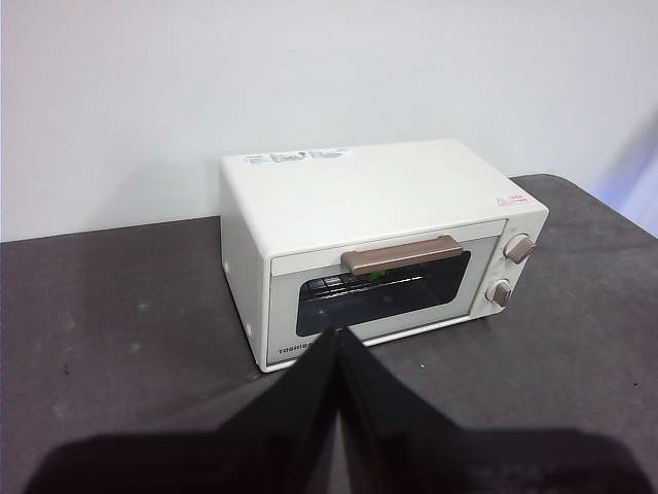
I want to know how far the spot at pixel (581,47) is from the camera. Measure in m. Answer: 0.953 meters.
I want to know how far the spot at pixel (2,354) is from the camera. Measure in m. Answer: 0.562 meters.
I want to know how far the spot at pixel (365,24) is from the camera. Measure in m. Answer: 0.742 meters.
I want to know how far the spot at pixel (302,261) is from the camera. Measure in m. Answer: 0.464 meters.
I want to know how far the spot at pixel (374,87) is from the camera. Measure in m. Answer: 0.821 meters.
I want to know how far the spot at pixel (460,198) is from the camera. Measure in m. Answer: 0.569 meters.
Tell me how far it is between the spot at pixel (99,383) and the spot at pixel (460,198). Measure in m. Answer: 0.480 meters.
Looking at this photo, what's the depth of the spot at pixel (99,383), in m? Answer: 0.547 meters.
